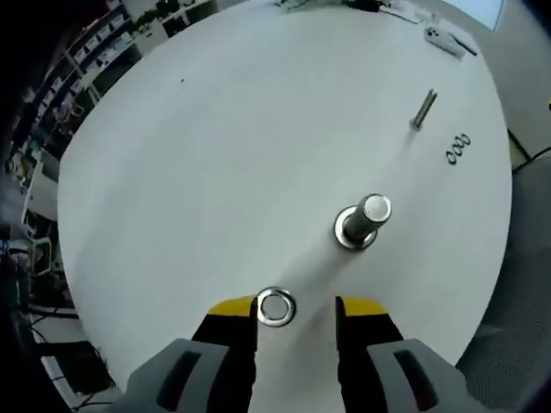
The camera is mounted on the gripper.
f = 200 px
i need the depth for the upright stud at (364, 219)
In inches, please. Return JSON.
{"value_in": 4.0}
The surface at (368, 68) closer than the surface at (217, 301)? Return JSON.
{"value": false}
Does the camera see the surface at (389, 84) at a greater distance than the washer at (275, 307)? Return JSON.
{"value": true}
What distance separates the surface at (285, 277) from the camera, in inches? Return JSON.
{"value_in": 6.3}
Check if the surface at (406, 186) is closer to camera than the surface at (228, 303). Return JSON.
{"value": false}
